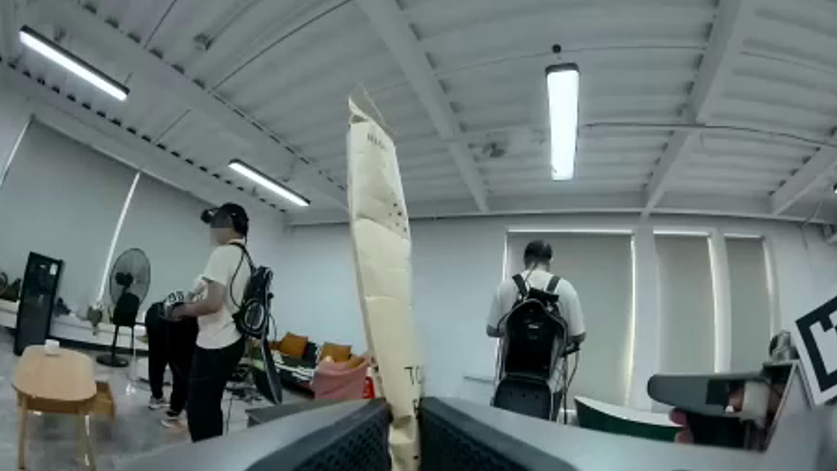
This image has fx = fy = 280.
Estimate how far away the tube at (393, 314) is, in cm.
11.8
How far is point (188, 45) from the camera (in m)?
1.537
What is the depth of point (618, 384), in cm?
259.9
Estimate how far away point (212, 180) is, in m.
3.850
